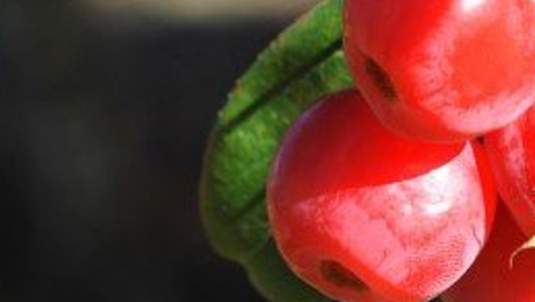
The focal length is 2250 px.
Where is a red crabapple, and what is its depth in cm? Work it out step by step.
Location: (376, 207)
Edges: (275, 162), (478, 253)
Span in pixels = √((478 − 275)² + (253 − 162)²) = 222 px
Actual span ≈ 2.9 cm
Depth = focal length × actual span / span in pixels = 2250 × 2.9 / 222 = 29.4 cm
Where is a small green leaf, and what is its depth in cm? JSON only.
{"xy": [263, 135], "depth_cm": 34.7}
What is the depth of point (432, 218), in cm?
28.7
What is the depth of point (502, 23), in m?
0.277
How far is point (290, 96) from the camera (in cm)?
34.8
